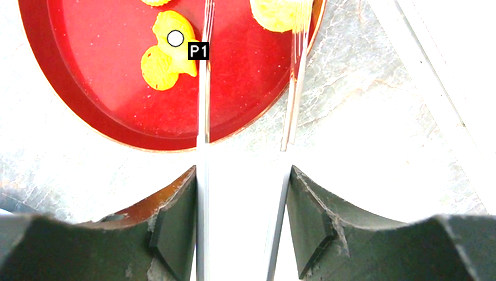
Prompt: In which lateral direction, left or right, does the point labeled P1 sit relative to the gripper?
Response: Left.

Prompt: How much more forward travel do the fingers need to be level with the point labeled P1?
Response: Approximately 135 mm.

